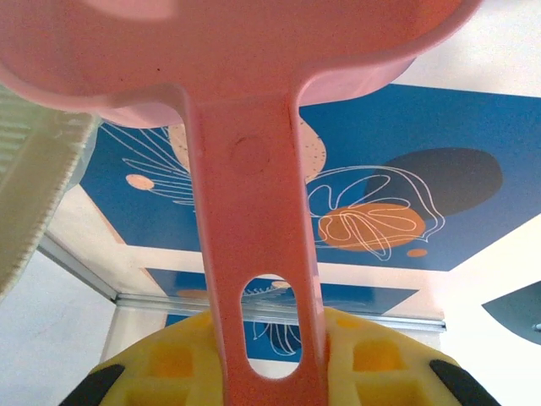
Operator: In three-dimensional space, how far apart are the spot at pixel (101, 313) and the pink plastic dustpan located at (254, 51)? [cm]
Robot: That's roughly 88.6 centimeters.
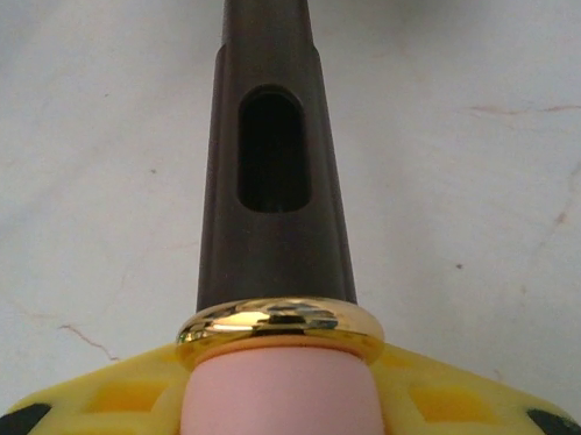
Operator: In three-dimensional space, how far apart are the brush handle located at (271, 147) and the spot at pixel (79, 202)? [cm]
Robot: That's roughly 17.0 centimeters.
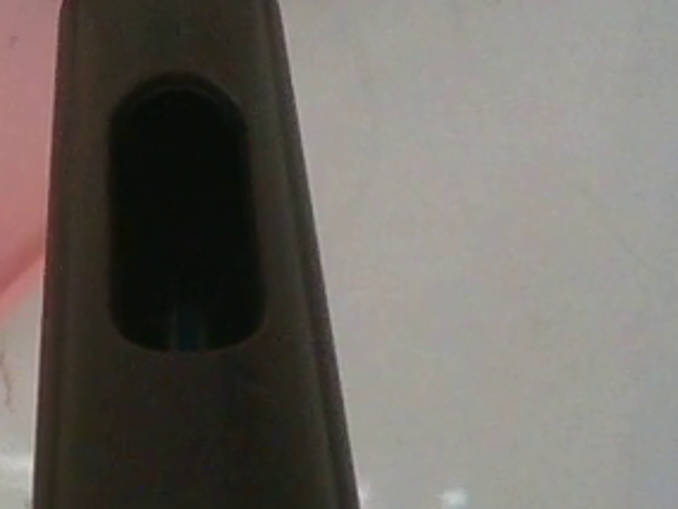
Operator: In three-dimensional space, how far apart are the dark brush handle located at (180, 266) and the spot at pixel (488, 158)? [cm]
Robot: That's roughly 15.9 centimeters.
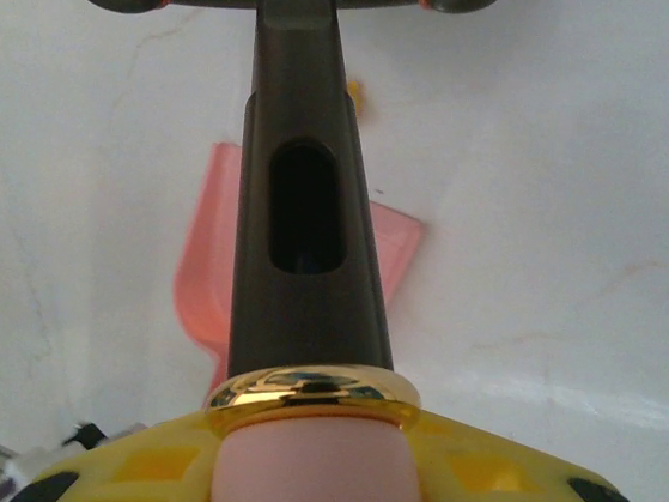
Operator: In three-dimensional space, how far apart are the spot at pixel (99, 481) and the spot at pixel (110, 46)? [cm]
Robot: That's roughly 34.5 centimeters.
